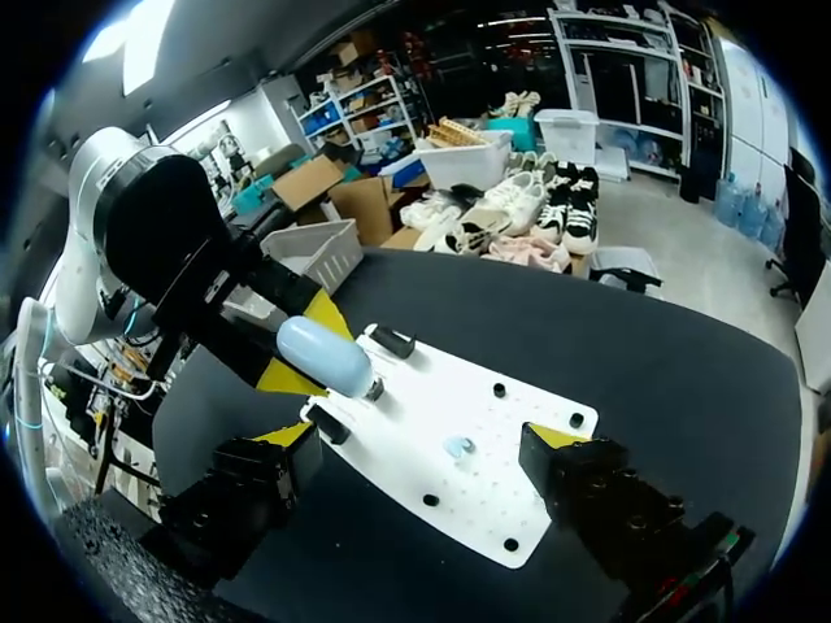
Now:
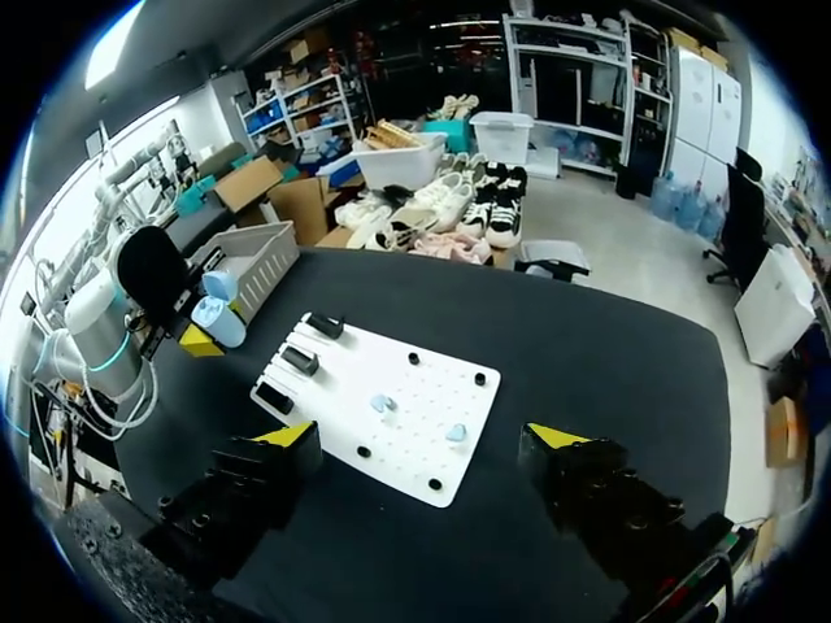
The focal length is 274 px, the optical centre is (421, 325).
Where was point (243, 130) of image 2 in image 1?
[300, 132]
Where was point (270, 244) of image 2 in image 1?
[330, 243]
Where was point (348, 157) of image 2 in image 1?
[411, 157]
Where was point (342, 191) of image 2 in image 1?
[406, 191]
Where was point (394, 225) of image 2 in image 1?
[465, 226]
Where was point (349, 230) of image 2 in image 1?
[417, 231]
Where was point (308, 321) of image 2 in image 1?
[372, 334]
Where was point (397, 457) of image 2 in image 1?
[471, 509]
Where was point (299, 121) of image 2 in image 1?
[356, 122]
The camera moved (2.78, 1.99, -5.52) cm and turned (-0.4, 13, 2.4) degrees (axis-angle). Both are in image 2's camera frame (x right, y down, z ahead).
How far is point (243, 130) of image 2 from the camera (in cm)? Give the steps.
Match in image 1: (300, 132)
Lens distortion: too large to triangulate
Estimated depth ≈ 316.2 cm
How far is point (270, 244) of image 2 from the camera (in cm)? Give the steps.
Match in image 1: (330, 243)
Lens distortion: too large to triangulate
Estimated depth ≈ 43.8 cm
